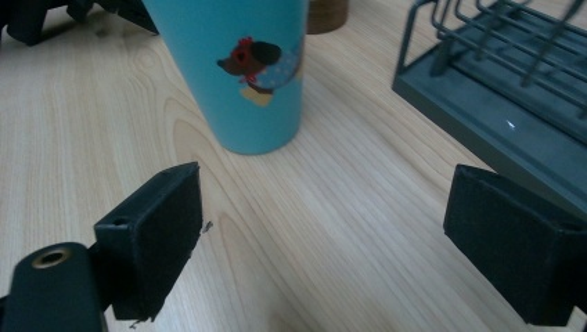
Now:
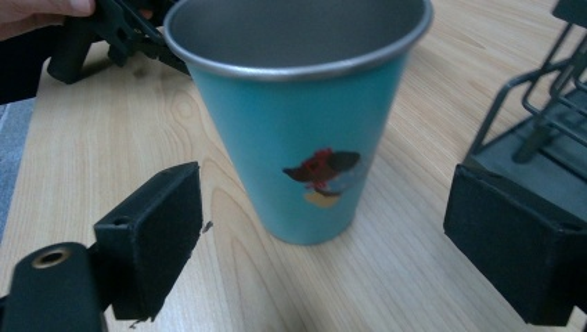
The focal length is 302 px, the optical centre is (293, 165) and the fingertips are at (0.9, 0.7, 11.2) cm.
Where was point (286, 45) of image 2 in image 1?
out of view
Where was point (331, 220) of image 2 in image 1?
[274, 125]
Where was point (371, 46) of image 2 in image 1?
out of view
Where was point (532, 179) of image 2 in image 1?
[444, 88]
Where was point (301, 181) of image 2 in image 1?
[234, 75]
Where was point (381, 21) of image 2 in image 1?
out of view
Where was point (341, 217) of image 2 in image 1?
[283, 123]
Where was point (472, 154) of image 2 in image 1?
[398, 74]
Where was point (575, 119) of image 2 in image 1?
[477, 35]
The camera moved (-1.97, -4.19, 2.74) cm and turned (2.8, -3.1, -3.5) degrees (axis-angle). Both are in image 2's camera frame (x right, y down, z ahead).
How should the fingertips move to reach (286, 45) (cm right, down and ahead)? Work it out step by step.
In image 1: out of view, so can't triangulate
Depth by eye ≈ 14.2 cm
Right of the camera = (x − centre x) × depth / focal length = (286 − 293) × 14.2 / 302 = -0.3 cm
Down from the camera = (y − centre y) × depth / focal length = (45 − 165) × 14.2 / 302 = -5.6 cm
From the fingertips = (right, down, depth) − fingertips = (-0.3, -5.6, 14.2) − (0.9, 0.7, 11.2) = (-1.2, -6.3, 3.0) cm
Would the fingertips close on that exact spot? no
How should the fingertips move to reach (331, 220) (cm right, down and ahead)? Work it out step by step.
In image 1: (274, 125)
Lens distortion: small
Corrected for the turn = (274, 125) rotated by (-2.8, 3.1, 3.5) degrees = (292, 139)
Parallax in y = 139 − 220 = -81 px
Pixels from centre = 139 − 165 = -26 px
Depth = (focal length × move down − pixels from centre × move ahead) / parallax = (302 × (-4.19) − (-26) × 2.74) / (-81) = (-1265.38 − (-71.24)) / (-81) = -1194.14 / (-81) = 14.7 cm
Right of the camera = (x − centre x) × depth / focal length = (331 − 293) × 14.7 / 302 = 1.8 cm
Down from the camera = (y − centre y) × depth / focal length = (220 − 165) × 14.7 / 302 = 2.7 cm
From the fingertips = (right, down, depth) − fingertips = (1.8, 2.7, 14.7) − (0.9, 0.7, 11.2) = (0.9, 2.0, 3.5) cm
Would the fingertips close on that exact spot? no
